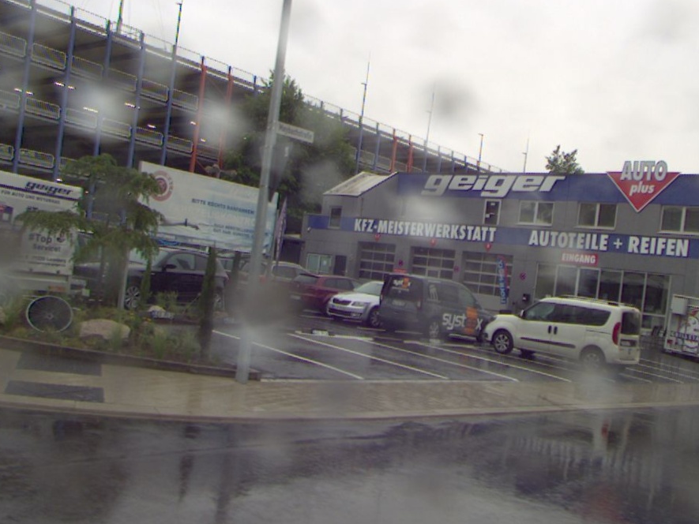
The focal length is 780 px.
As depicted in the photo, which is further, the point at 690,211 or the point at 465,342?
the point at 690,211

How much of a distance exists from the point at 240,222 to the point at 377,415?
328 inches

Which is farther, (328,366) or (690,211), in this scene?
(690,211)

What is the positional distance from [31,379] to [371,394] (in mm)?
4603

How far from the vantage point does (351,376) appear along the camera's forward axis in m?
12.3

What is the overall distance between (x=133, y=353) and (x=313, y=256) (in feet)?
149

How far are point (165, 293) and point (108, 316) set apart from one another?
526 cm

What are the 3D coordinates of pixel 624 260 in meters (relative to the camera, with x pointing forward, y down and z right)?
(39.68, -0.10, 14.11)

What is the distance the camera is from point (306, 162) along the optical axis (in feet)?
194

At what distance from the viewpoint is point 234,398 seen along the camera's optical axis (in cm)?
882

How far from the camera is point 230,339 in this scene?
16427 millimetres

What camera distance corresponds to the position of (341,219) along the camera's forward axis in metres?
53.6

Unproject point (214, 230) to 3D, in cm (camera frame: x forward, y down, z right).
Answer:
(1626, -62, -280)

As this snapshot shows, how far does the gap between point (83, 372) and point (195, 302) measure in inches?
284

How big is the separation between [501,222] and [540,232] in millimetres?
6526

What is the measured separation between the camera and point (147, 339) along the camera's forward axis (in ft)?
34.3

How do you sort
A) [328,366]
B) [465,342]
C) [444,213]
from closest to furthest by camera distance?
[328,366] → [465,342] → [444,213]

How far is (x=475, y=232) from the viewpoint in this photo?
46.1 meters

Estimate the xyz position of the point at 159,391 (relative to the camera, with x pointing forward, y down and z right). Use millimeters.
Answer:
(8577, 1362, -2081)

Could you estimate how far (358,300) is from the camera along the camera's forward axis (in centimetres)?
2447

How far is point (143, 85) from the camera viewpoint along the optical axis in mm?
53935

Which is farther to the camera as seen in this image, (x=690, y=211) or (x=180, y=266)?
(x=690, y=211)

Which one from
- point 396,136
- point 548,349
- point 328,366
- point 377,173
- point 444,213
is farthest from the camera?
point 396,136
